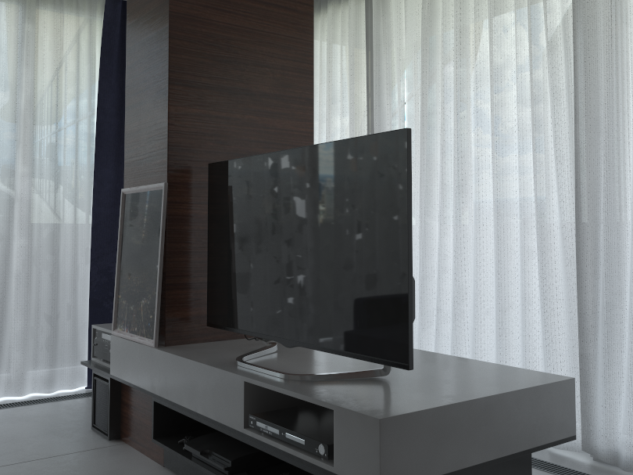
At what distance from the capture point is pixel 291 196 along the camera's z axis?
2.49 metres

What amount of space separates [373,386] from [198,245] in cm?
121

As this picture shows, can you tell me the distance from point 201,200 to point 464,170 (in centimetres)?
140

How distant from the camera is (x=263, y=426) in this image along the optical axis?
2.26m

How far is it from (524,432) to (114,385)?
201 cm

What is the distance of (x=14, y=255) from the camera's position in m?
4.20

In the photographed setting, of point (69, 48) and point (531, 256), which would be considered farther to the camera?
point (69, 48)

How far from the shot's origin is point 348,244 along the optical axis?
2232 mm

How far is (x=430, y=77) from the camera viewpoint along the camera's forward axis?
375 centimetres

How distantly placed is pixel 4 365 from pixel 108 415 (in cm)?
119

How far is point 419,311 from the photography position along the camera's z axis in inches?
150

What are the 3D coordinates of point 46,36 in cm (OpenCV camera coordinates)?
(-172, -128, 433)

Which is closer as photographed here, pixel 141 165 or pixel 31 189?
pixel 141 165

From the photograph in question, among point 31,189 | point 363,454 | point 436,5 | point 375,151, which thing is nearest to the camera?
point 363,454

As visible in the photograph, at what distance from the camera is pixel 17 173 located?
13.7 feet

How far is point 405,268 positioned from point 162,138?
57.9 inches

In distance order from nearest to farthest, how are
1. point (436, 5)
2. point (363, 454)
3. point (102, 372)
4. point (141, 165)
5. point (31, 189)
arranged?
point (363, 454), point (141, 165), point (102, 372), point (436, 5), point (31, 189)

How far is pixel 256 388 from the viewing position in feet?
7.80

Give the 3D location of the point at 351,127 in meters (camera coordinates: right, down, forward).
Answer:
(0.22, -0.69, 4.26)

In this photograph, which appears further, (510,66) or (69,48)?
(69,48)

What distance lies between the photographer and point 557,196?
3181 millimetres

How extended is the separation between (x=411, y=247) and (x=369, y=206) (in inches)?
8.4

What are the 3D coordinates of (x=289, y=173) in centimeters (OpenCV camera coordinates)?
(-10, -23, 250)
